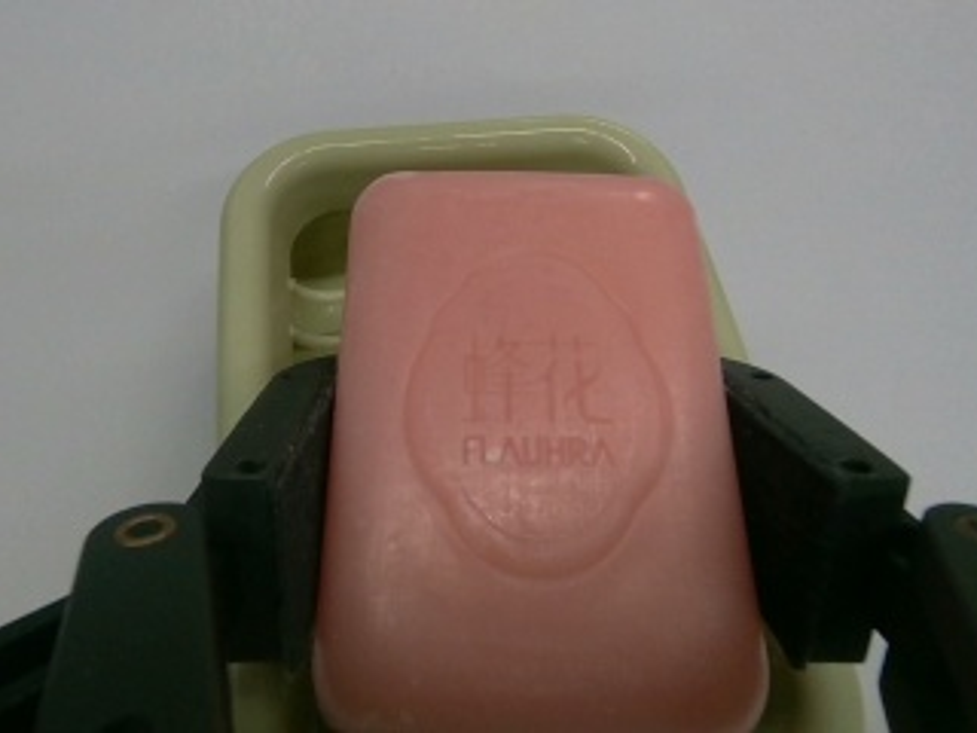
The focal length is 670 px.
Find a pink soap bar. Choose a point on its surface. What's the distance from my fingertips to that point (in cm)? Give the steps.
Where the fingertips would meet: pixel (505, 410), depth: about 11.4 cm
Pink soap bar: pixel (535, 590), depth: about 7.2 cm
Ahead = object depth - fingertip depth = 7.2 - 11.4 = -4.2 cm
Right of the fingertips: about 0.0 cm
Down from the fingertips: about 1.7 cm
Distance = sqrt(ahead^2 + right^2 + down^2) = sqrt((-4.2)^2 + 0.0^2 + 1.7^2) = 4.5 cm
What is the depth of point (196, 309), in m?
0.144
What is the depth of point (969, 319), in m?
0.151
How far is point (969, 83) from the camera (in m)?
0.182
